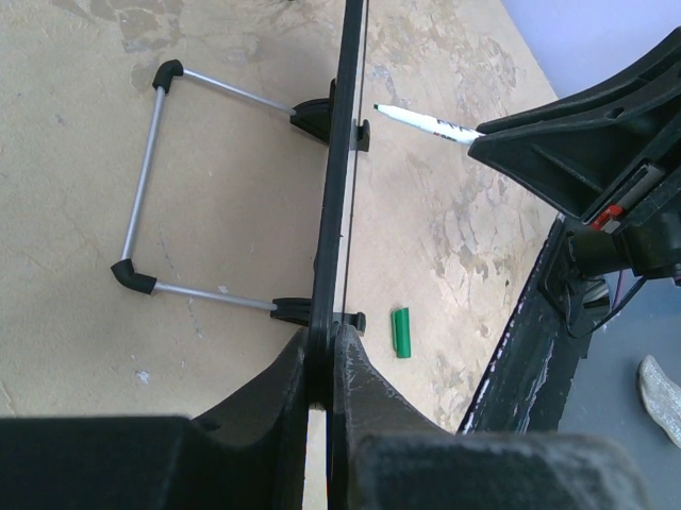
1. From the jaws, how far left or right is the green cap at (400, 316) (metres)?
0.048m right
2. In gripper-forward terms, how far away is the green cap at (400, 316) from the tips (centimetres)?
14.1cm
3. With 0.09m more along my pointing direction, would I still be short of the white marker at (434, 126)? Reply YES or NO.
YES
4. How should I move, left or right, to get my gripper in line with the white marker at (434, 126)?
right
